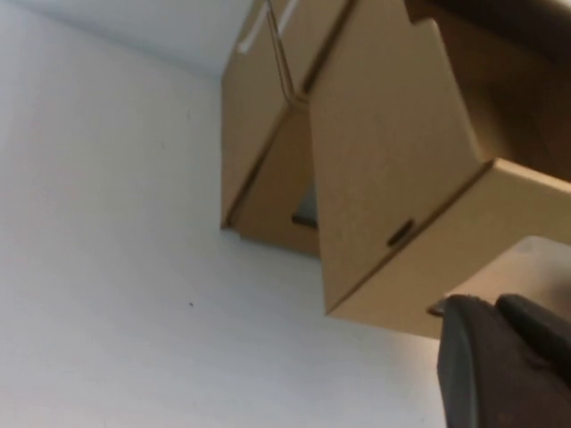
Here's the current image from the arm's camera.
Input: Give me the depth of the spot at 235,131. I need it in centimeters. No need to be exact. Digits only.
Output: 50
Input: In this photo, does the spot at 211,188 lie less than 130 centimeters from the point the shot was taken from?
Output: Yep.
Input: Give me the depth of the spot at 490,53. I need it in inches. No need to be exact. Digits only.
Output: 19
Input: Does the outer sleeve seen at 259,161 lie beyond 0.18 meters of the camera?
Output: Yep.
